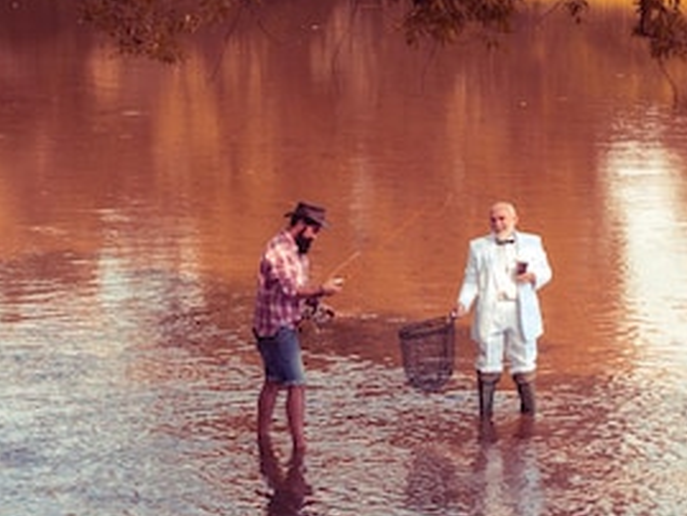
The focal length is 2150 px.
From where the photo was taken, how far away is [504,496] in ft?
45.5

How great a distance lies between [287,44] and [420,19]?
137 ft

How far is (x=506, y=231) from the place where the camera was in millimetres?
15323

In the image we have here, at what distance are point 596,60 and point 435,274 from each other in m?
27.6

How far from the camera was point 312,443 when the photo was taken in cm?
1528

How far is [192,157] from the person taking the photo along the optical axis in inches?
1256

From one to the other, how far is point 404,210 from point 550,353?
8246 mm

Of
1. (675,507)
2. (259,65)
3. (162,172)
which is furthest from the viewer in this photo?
(259,65)

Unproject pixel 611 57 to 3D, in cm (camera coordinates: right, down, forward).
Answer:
(615, -461, 4924)

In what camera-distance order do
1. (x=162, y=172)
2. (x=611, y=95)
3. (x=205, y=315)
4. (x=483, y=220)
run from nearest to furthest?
(x=205, y=315), (x=483, y=220), (x=162, y=172), (x=611, y=95)

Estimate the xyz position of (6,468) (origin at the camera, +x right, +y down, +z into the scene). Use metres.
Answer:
(-2.25, 1.41, 14.58)

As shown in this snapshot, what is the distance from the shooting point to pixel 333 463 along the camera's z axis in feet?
48.3

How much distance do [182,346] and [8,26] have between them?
135ft

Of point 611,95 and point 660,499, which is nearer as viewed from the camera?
point 660,499

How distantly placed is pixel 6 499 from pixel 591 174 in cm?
1664

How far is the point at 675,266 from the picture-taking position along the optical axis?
72.9 ft

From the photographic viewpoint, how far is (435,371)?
51.2 ft

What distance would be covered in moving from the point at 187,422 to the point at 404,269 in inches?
261

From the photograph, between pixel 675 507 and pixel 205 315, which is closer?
pixel 675 507

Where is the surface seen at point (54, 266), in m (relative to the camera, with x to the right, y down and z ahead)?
(-2.96, 0.09, 22.42)

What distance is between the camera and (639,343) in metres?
18.4

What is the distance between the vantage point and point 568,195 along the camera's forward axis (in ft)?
89.7
